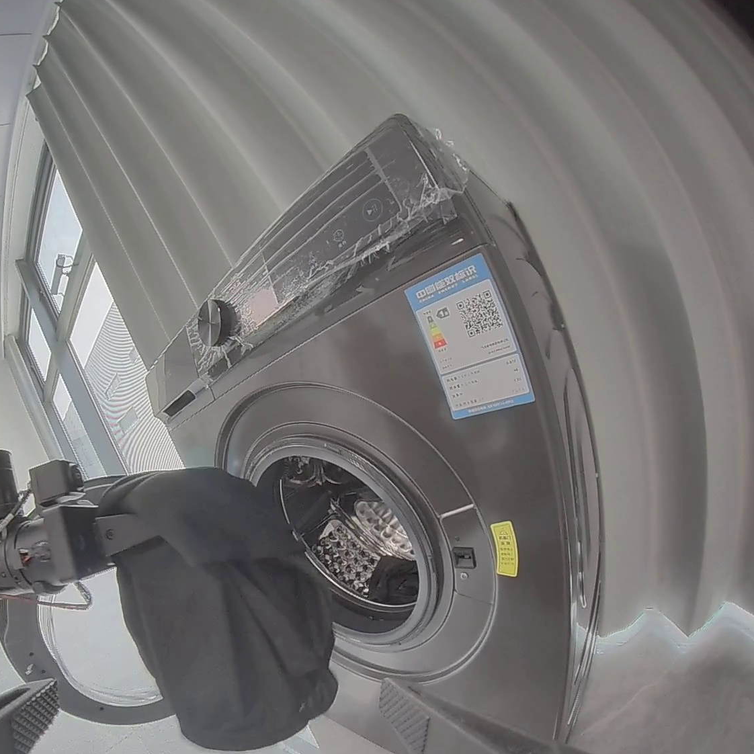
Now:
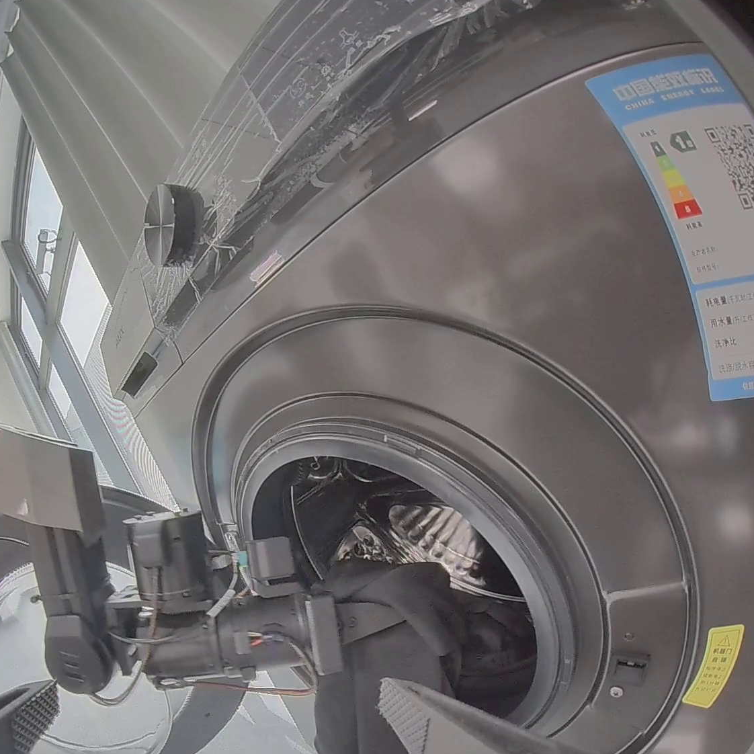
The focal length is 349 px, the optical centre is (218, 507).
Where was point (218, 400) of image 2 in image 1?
[234, 424]
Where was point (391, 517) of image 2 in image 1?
[357, 510]
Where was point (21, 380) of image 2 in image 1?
[25, 389]
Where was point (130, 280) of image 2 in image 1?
[179, 343]
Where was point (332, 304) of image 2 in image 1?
[299, 380]
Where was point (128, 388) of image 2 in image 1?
[169, 410]
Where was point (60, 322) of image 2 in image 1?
[70, 340]
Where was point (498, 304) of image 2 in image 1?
[366, 386]
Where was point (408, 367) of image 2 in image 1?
[334, 411]
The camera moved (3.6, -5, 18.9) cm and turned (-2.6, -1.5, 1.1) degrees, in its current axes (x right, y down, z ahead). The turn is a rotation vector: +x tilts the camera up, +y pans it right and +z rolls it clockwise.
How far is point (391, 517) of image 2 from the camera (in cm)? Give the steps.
In image 1: (357, 510)
Lens distortion: too large to triangulate
Depth by eye ≈ 56.8 cm
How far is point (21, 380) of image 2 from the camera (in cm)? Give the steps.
In image 1: (25, 389)
Lens distortion: too large to triangulate
Depth by eye ≈ 328.0 cm
